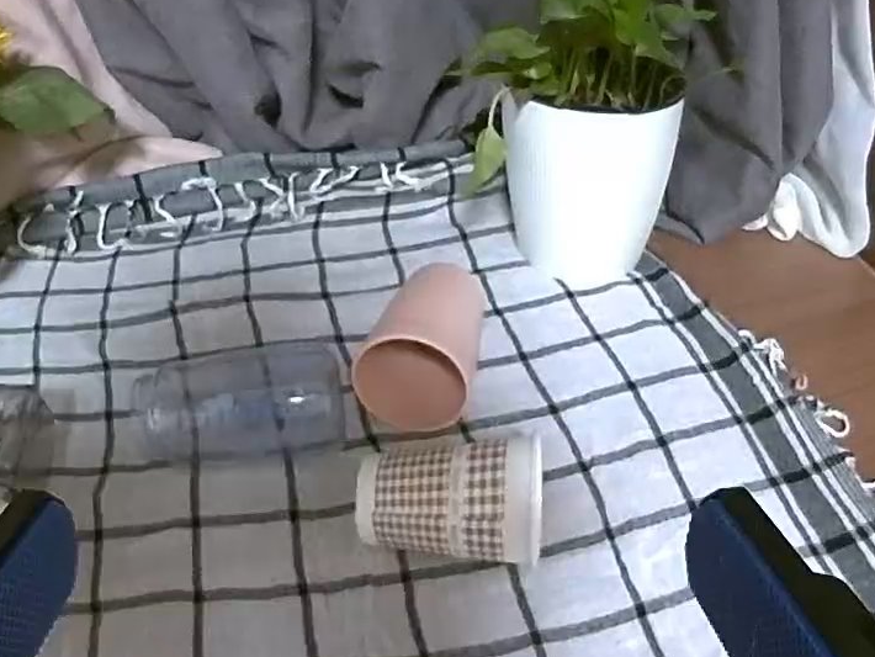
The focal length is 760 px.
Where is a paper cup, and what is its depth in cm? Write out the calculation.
Location: (451, 499)
Endpoints: (449, 435), (449, 560)
Apparent span = 560 - 435 = 125 px
Physical span ~ 6.5 cm
Depth = focal length * physical span / apparent span = 760 * 6.5 / 125 = 39.5 cm
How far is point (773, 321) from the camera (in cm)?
53.8
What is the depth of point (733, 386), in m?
0.476
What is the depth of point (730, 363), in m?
0.494
